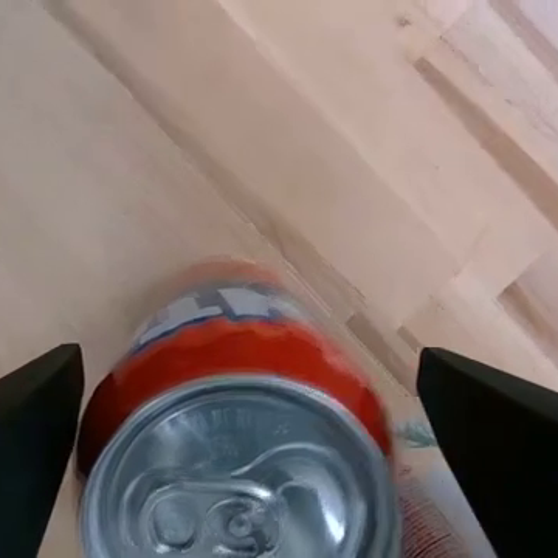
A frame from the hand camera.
To get my fingers lined up with the red can, which way and how far do I move sideways? Use a full sentence. -> I need to move sideways to line up with the red can, and the move is 7 millimetres to the left.
